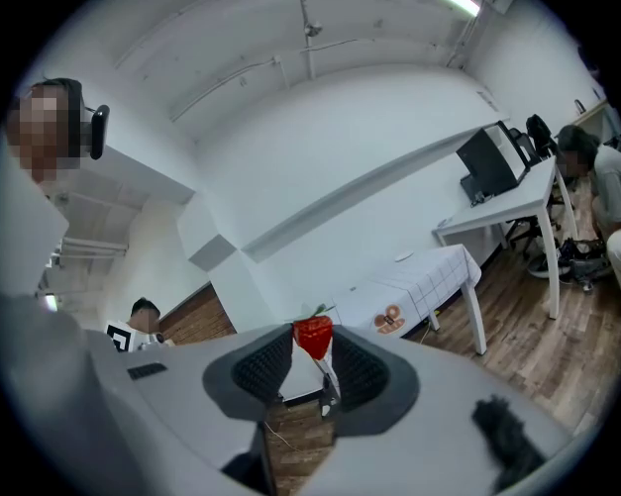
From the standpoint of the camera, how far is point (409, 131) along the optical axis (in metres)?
1.093

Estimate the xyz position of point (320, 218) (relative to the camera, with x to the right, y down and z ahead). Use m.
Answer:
(0.087, -0.263, 1.299)

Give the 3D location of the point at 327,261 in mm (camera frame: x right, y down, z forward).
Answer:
(144, 119, 1269)

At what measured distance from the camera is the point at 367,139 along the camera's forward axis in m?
1.138

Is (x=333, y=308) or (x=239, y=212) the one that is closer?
(x=333, y=308)

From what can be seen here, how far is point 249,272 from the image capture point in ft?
3.736

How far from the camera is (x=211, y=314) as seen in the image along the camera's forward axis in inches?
54.16

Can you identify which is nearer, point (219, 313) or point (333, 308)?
point (333, 308)

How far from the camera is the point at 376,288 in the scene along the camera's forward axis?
30.47 inches

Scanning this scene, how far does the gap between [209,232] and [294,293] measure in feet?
2.859

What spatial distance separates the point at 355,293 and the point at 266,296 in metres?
0.697

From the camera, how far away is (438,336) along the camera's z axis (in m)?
0.905

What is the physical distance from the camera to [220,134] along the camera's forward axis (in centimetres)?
134.2

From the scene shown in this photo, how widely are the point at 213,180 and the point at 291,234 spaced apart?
994 mm

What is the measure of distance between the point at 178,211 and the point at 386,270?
72.12 inches

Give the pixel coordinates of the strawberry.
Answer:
[314,335]

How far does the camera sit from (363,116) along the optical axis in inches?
45.58

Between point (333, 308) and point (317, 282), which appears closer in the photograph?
point (333, 308)
